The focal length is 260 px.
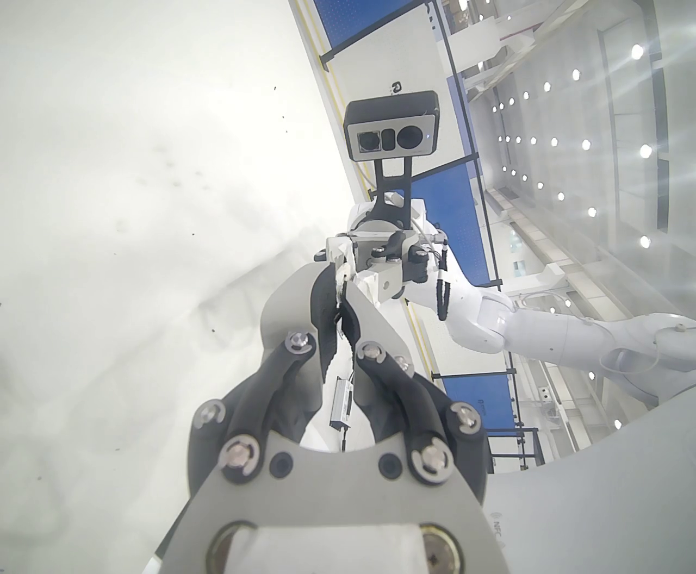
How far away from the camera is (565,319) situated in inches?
17.44

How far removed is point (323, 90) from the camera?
2501 millimetres

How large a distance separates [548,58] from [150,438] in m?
7.092

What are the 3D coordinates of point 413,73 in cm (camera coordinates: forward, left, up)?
(232.2, -70.1, 197.7)

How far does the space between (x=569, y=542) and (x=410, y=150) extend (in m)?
0.418

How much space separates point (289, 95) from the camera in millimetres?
444

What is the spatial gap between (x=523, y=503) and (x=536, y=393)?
20.280 ft

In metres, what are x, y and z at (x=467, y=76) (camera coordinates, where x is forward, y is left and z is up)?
(4.996, -2.615, 4.249)

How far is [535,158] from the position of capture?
5.562 metres

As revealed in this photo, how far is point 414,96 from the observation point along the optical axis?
0.180 metres

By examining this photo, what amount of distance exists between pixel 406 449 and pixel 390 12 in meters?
3.268

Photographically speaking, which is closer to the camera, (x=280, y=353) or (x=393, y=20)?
(x=280, y=353)

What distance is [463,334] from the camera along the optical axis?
0.489m

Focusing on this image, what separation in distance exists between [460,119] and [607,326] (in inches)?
105.83

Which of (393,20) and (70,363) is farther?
(393,20)

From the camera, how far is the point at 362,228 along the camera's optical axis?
0.236 metres

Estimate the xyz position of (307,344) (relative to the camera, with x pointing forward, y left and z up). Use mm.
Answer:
(91, 11, -20)

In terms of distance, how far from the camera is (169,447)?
185 millimetres

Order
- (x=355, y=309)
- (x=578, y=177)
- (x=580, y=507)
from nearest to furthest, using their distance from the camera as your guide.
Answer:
(x=355, y=309) < (x=580, y=507) < (x=578, y=177)

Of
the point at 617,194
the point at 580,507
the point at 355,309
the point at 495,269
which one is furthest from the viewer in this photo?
the point at 617,194

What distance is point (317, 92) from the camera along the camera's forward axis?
1.858 ft

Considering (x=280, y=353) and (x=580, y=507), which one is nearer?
(x=280, y=353)

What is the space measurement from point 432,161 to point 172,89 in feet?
9.450
